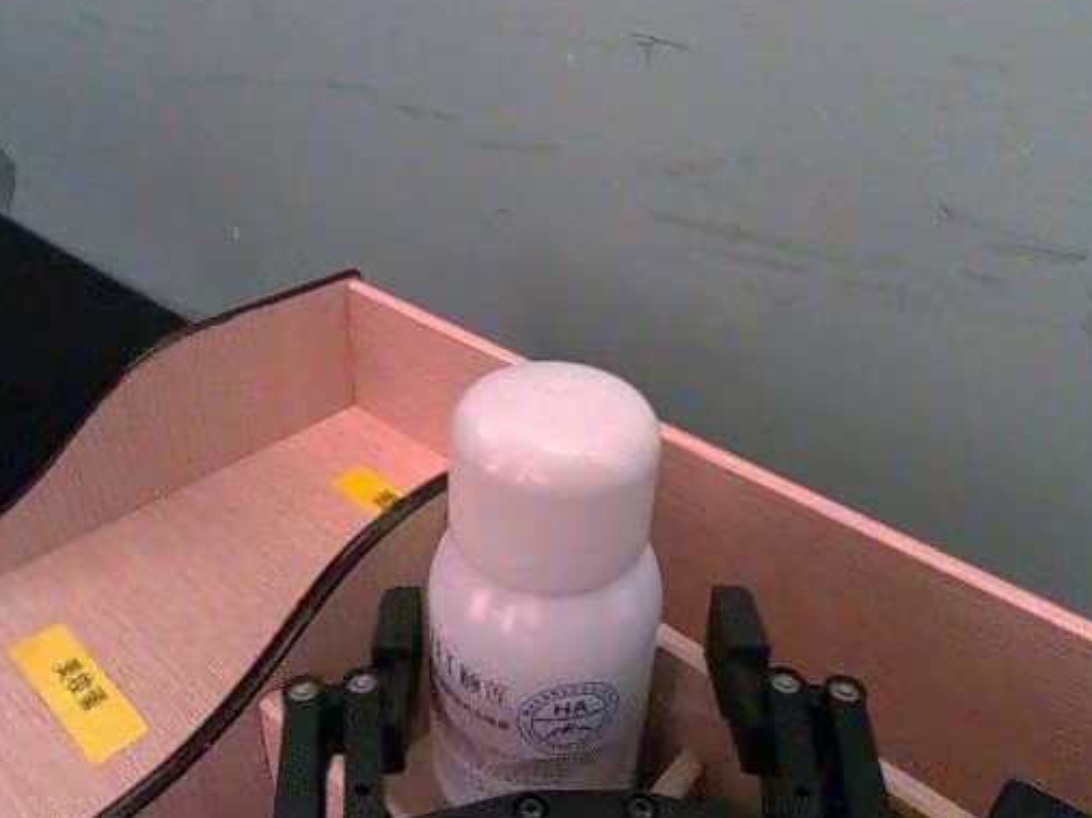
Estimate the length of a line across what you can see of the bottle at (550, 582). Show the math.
Real size ≈ 4.3 cm
Endpoints: (427, 584), (658, 581)
Size in pixels = √((658 - 427)² + (584 - 581)²) = 231 px
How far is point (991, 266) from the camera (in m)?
0.249
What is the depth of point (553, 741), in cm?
15.4
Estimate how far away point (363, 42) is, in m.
0.378
